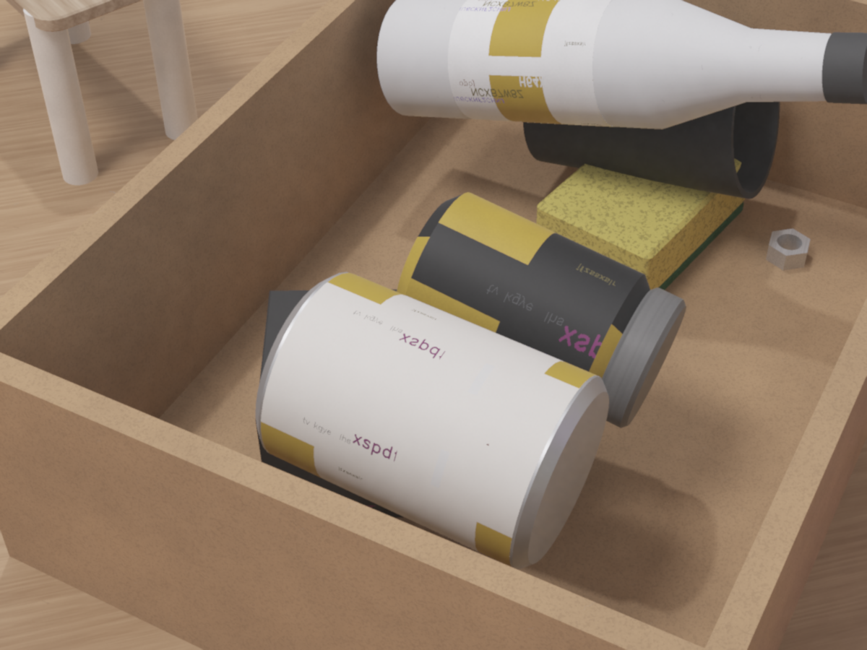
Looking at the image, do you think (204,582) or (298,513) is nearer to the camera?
(298,513)

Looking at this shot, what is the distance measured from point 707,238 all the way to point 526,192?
102 millimetres

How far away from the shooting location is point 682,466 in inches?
24.71

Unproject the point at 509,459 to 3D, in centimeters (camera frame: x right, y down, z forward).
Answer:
(2.5, 4.5, 47.1)

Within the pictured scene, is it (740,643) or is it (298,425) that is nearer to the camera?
(740,643)

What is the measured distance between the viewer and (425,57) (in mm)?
681

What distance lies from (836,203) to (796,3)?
0.116 meters

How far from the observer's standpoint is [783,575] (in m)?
0.459

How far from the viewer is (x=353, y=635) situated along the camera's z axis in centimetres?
49.9

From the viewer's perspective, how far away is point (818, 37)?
608 mm

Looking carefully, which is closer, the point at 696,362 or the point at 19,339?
the point at 19,339

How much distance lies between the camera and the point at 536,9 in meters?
0.660

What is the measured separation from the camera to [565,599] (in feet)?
1.433

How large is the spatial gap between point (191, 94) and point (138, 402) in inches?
9.16

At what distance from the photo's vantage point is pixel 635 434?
0.642m

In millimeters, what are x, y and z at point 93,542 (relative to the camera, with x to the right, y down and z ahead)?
(-132, 84, 552)

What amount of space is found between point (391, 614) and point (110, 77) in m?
0.487

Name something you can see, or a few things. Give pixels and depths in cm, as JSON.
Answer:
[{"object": "bottle", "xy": [602, 62], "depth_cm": 63.5}, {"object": "nut", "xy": [793, 247], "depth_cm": 73.0}]
